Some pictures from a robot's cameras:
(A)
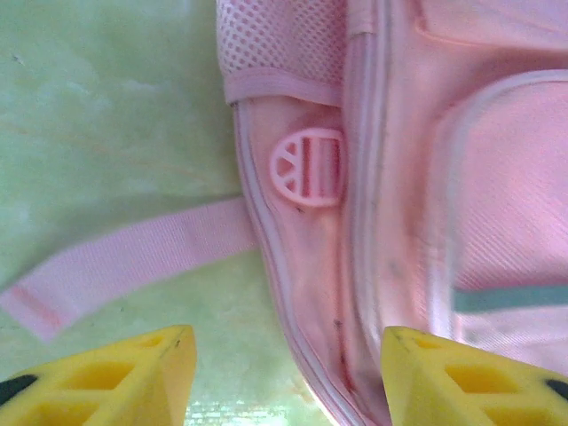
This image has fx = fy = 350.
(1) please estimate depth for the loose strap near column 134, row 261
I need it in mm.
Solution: around 152 mm
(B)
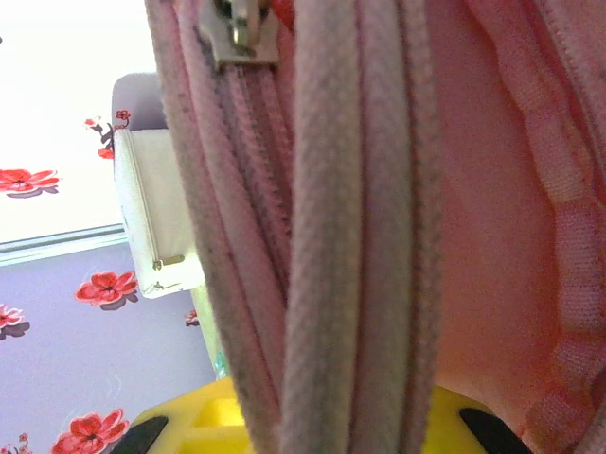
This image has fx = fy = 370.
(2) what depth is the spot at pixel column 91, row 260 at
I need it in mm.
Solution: around 783 mm
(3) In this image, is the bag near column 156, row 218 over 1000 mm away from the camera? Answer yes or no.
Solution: no
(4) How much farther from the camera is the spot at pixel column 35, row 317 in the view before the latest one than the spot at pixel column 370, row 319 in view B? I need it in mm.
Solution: 81 mm
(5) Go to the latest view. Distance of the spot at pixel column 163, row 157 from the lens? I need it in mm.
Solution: around 496 mm
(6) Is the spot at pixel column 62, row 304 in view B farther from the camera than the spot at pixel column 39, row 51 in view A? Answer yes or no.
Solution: yes
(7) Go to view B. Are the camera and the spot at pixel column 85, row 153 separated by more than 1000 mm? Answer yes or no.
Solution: no
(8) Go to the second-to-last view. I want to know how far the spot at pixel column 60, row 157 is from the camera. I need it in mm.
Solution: around 140 mm
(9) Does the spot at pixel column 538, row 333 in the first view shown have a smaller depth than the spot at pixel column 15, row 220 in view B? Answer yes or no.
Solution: yes
